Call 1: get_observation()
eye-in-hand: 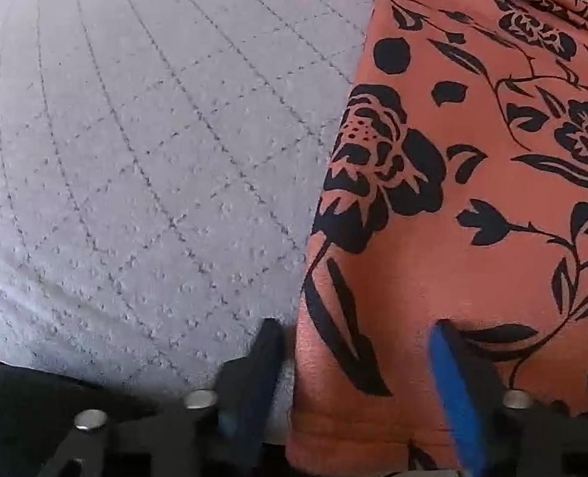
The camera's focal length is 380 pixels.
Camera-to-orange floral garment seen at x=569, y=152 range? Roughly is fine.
15 centimetres
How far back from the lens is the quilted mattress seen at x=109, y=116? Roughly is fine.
17 centimetres
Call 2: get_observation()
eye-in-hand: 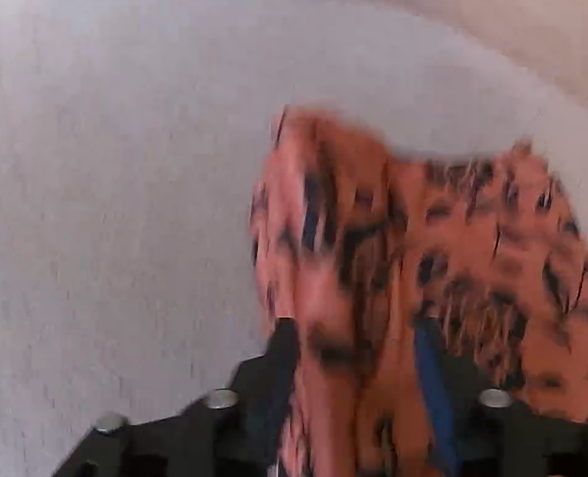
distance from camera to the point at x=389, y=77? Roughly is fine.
29 centimetres
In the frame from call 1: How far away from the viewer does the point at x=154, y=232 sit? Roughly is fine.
14 centimetres
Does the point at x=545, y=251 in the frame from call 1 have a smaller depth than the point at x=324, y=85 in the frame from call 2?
yes
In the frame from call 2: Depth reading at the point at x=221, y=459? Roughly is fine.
7 centimetres
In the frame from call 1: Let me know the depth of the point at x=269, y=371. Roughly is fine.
10 centimetres
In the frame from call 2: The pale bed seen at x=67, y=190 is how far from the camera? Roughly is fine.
18 centimetres
